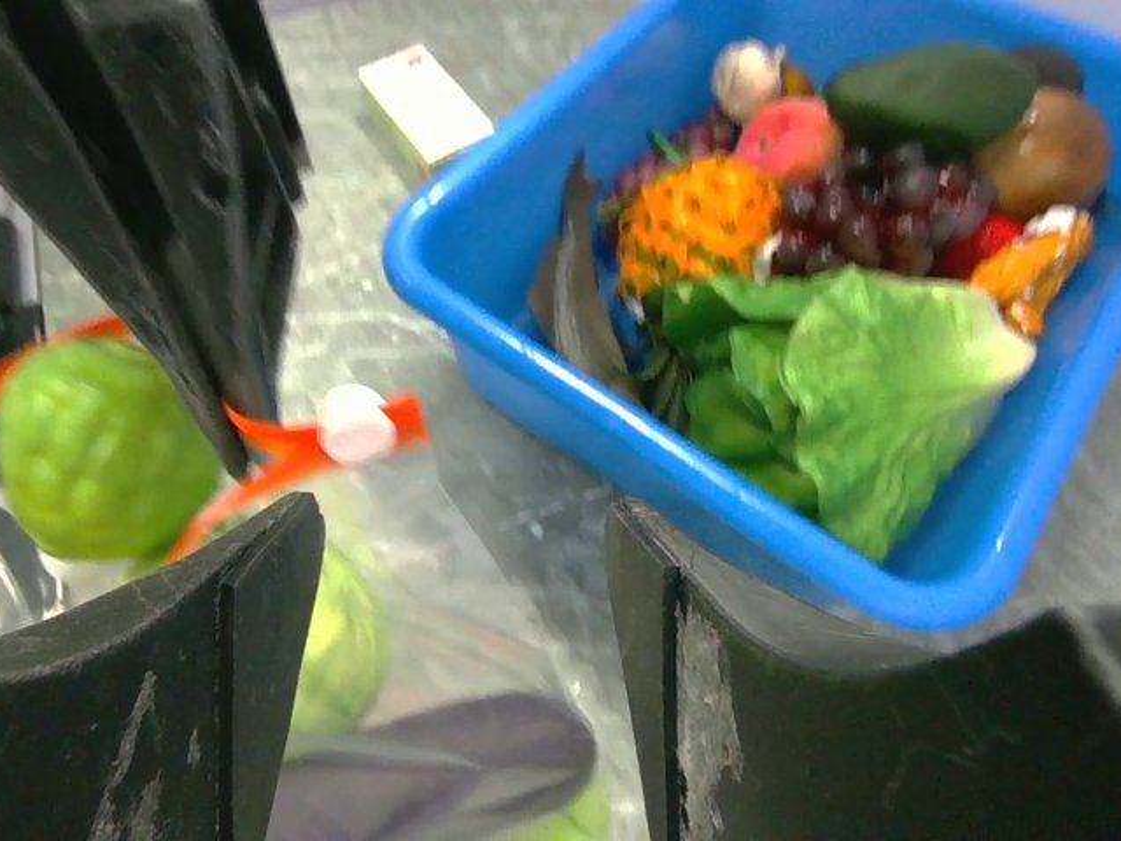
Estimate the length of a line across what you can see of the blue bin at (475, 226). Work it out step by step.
Actual span ~ 30.5 cm
Edge pixels: (523, 106), (1103, 387)
Span in the image = sqrt((1103 - 523)**2 + (387 - 106)**2) = 644 px
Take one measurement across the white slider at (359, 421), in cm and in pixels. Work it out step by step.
Actual span ~ 1.6 cm
Edge pixels: (319, 437), (383, 412)
Span in the image = sqrt((383 - 319)**2 + (437 - 412)**2) = 69 px
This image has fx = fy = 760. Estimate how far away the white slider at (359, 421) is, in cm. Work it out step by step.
Depth = focal length * actual span / span in the image = 760 * 1.6 / 69 = 17.6 cm
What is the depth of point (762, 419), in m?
0.332
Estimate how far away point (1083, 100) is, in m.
0.444
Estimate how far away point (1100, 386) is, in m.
0.327
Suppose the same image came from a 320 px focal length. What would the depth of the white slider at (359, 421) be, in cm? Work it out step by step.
Depth = focal length * actual span / span in the image = 320 * 1.6 / 69 = 7.4 cm
